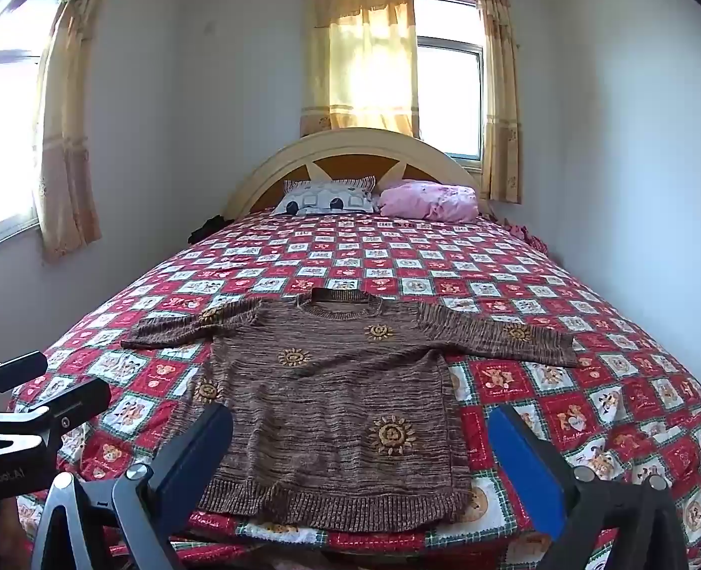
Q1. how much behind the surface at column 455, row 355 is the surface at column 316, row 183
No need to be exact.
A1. 57 inches

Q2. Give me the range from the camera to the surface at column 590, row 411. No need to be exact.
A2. 13 inches

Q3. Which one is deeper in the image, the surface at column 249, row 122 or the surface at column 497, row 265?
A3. the surface at column 249, row 122

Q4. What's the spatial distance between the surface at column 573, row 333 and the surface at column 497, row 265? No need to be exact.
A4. 18 inches

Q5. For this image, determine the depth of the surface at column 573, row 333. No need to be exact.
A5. 21 inches

